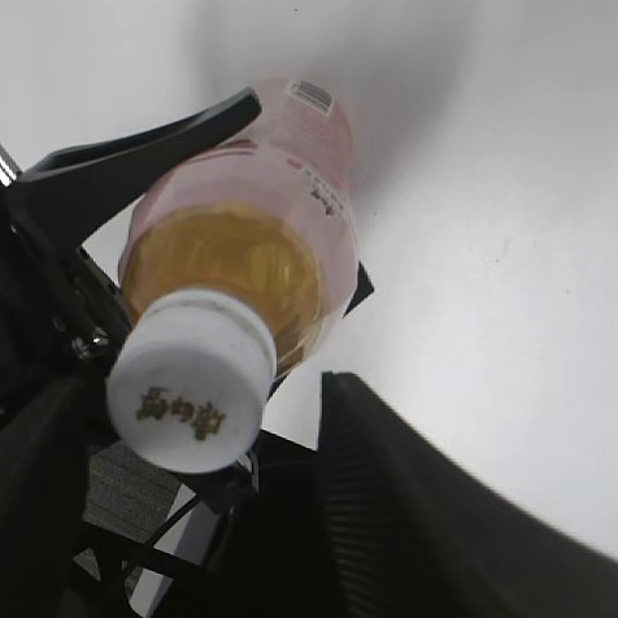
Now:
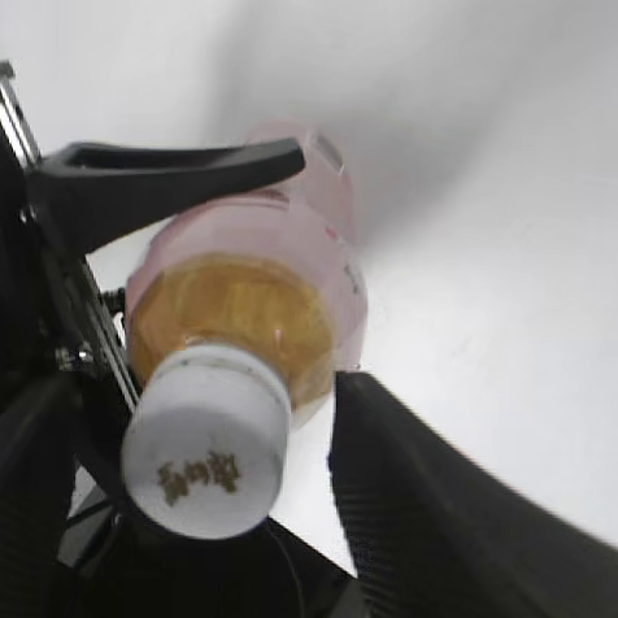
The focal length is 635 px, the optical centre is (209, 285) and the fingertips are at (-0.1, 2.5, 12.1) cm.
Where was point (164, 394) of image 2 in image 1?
[137, 341]
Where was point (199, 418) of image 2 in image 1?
[169, 356]
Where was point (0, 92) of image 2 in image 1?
out of view
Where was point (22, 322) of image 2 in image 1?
[36, 324]
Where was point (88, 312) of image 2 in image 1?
[103, 303]
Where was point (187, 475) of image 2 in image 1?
[167, 411]
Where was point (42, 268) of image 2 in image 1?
[38, 269]
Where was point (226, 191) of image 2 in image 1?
[192, 152]
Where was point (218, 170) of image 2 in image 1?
[177, 136]
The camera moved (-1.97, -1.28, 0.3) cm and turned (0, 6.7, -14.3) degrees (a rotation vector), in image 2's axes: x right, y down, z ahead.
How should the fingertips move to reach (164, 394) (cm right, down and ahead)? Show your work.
Same point in image 1: (137, 341)
Lens distortion: small
With the camera's turn undone = (137, 341) rotated by (0, -6.7, 14.3) degrees = (49, 313)
Shift in x = 49 - 164 = -115 px
Pixels from centre = 49 - 209 = -160 px
Depth = (focal length * move right - pixels from centre * move ahead) / shift = (635 * (-1.97) - (-160) * 0.3) / (-115) = (-1250.95 - (-48)) / (-115) = -1202.95 / (-115) = 10.5 cm
Right of the camera = (x - centre x) * depth / focal length = (164 - 209) * 10.5 / 635 = -0.7 cm
Down from the camera = (y - centre y) * depth / focal length = (394 - 285) * 10.5 / 635 = 1.8 cm
From the fingertips = (right, down, depth) - fingertips = (-0.7, 1.8, 10.5) - (-0.1, 2.5, 12.1) = (-0.6, -0.7, -1.6) cm
Is that point where the fingertips would close? maybe
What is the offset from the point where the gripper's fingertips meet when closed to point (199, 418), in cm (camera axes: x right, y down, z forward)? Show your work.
Same point in image 1: (169, 356)
Lens distortion: small
With the camera's turn undone = (169, 356) rotated by (0, -6.7, 14.3) degrees = (78, 336)
Shift in x = 78 - 199 = -121 px
Pixels from centre = 78 - 209 = -131 px
Depth = (focal length * move right - pixels from centre * move ahead) / shift = (635 * (-1.97) - (-131) * 0.3) / (-121) = (-1250.95 - (-39.3)) / (-121) = -1211.65 / (-121) = 10.0 cm
Right of the camera = (x - centre x) * depth / focal length = (199 - 209) * 10.0 / 635 = -0.2 cm
Down from the camera = (y - centre y) * depth / focal length = (418 - 285) * 10.0 / 635 = 2.1 cm
From the fingertips = (right, down, depth) - fingertips = (-0.2, 2.1, 10.0) - (-0.1, 2.5, 12.1) = (-0.1, -0.4, -2.1) cm
Is that point where the fingertips would close? maybe
